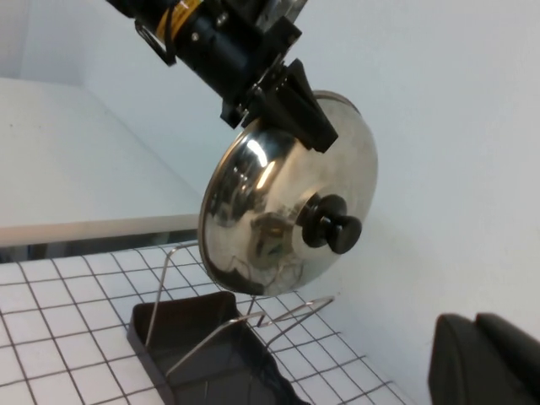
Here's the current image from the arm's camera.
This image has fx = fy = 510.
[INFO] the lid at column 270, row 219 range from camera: 41.1 cm
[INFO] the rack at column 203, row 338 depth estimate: 63.0 cm
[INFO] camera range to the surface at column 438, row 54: 61.1 cm
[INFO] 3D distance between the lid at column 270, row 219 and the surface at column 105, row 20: 85.1 cm
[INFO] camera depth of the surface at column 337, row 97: 42.0 cm
